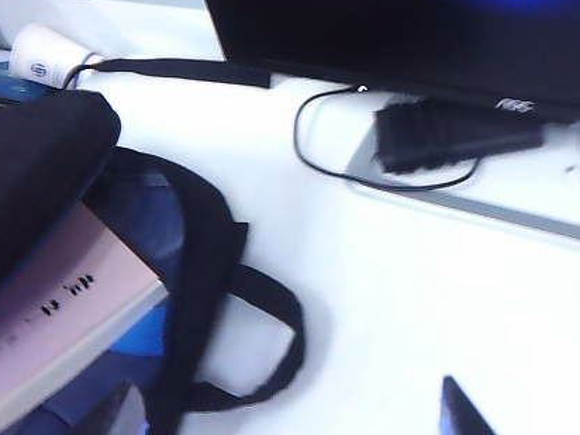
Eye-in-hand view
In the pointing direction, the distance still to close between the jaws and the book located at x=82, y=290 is 0.28 m.
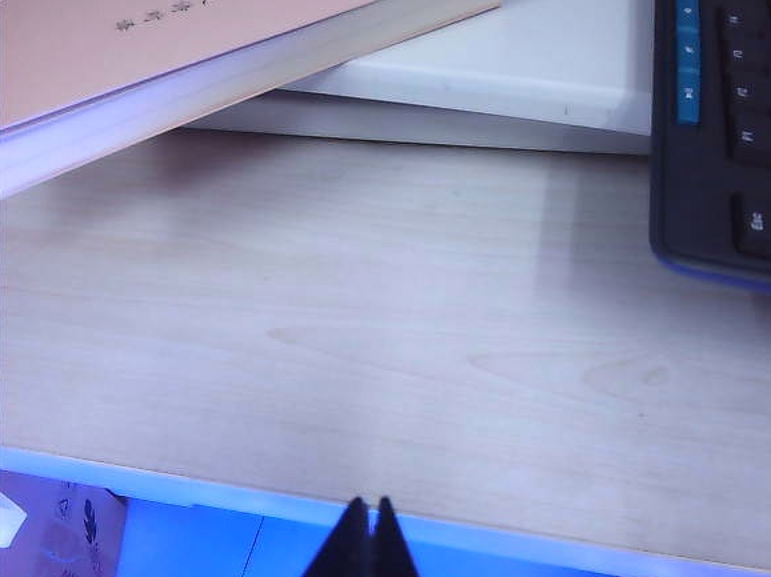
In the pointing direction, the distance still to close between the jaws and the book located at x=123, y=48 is 0.16 m.
